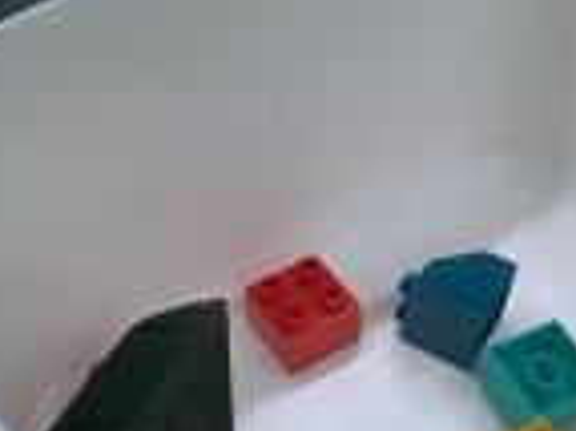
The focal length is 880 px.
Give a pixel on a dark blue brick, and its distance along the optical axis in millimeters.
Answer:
(457, 304), 299 millimeters

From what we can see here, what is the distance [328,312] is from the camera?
0.31 metres

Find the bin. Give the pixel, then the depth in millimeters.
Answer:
(328, 78), 302 millimeters

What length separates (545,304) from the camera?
33.6cm

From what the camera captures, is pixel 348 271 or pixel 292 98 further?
pixel 348 271

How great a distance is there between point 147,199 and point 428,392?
0.12 m

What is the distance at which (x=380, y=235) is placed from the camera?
354mm

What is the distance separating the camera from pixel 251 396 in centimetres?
30.9

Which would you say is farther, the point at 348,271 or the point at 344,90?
the point at 348,271

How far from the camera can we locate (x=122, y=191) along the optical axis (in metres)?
0.27

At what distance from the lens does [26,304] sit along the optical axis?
26.2 cm

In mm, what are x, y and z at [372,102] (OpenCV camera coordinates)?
(32, -41, 325)

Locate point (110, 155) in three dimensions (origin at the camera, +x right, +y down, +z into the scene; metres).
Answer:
(-0.049, -0.016, 0.257)

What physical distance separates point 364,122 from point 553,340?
106 millimetres

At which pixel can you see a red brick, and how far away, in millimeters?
[304, 312], 305 millimeters

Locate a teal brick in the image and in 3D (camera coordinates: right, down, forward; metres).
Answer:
(541,372), at (0.089, 0.055, 0.297)

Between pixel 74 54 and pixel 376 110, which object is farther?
pixel 376 110

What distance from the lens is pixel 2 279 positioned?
249 mm

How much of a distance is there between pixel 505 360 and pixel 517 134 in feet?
0.37

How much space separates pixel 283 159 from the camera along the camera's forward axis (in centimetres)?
31.2
